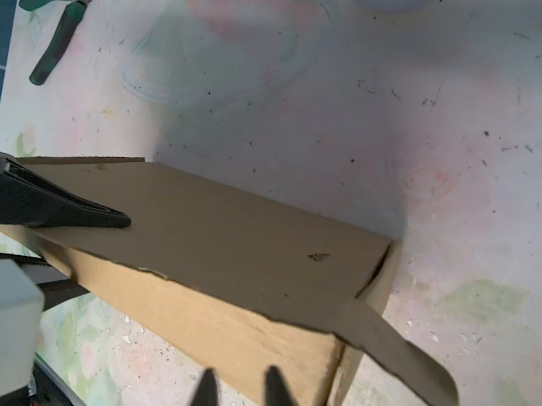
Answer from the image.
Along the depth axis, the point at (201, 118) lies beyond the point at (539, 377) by 106 mm.
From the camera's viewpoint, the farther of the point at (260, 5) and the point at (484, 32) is the point at (260, 5).
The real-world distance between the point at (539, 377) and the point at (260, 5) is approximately 370 mm.
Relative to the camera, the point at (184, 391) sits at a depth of 368 mm.
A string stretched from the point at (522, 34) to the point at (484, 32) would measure 23 mm.
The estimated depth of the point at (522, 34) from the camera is 257 mm.
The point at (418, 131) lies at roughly 281 mm from the camera.
